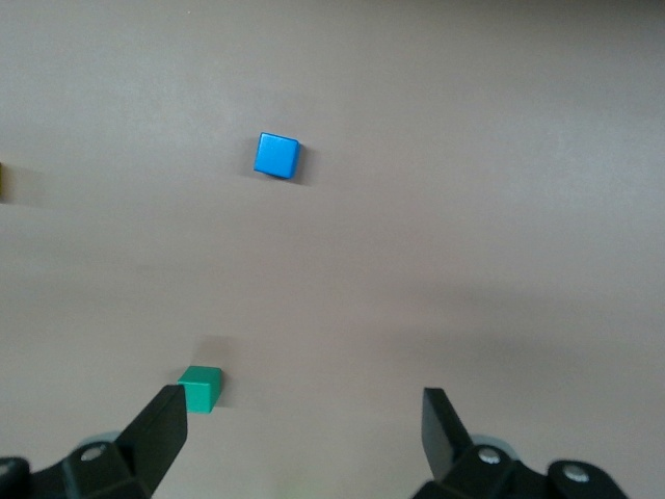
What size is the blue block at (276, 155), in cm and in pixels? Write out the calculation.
Physical size ≈ 5.2 cm
Edges: (257, 151), (297, 160)
Size in pixels = sqrt((297 - 257)^2 + (160 - 151)^2) = 41 px
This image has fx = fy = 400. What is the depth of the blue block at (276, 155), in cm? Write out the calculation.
Distance from the camera = focal length * physical size / size in pixels = 400 * 5.2 / 41 = 50.7 cm
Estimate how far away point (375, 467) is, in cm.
65.6
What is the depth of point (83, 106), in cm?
55.7
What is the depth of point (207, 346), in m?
0.621
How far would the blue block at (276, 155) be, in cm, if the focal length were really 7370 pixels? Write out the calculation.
Distance from the camera = focal length * physical size / size in pixels = 7370 * 5.2 / 41 = 934.7 cm
